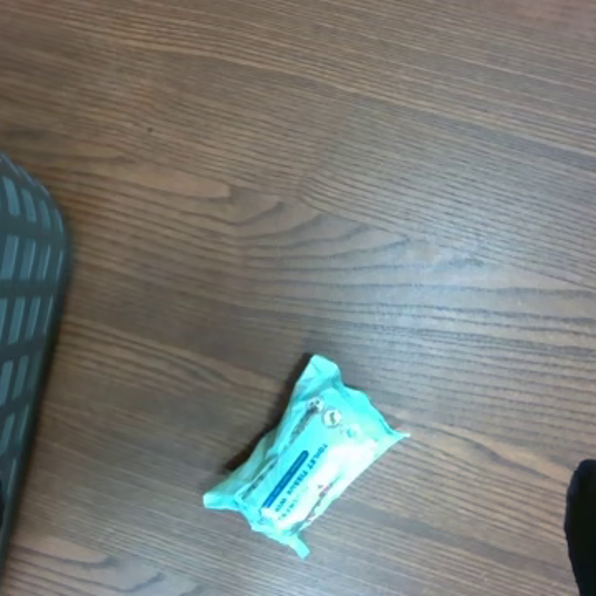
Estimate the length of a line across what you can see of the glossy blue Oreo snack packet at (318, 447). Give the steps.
Physical span ≈ 11.3 cm
Endpoints: (255, 529), (361, 393)
Span in the image = sqrt((361 - 255)^2 + (529 - 393)^2) = 172 px
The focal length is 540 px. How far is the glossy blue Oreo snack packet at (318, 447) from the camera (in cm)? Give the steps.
Depth = focal length * physical span / span in the image = 540 * 11.3 / 172 = 35.5 cm
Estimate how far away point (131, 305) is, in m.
0.393
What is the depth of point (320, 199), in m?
0.386
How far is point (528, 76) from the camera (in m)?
0.379
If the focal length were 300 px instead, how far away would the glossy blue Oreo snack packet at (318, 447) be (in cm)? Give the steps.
Depth = focal length * physical span / span in the image = 300 * 11.3 / 172 = 19.7 cm
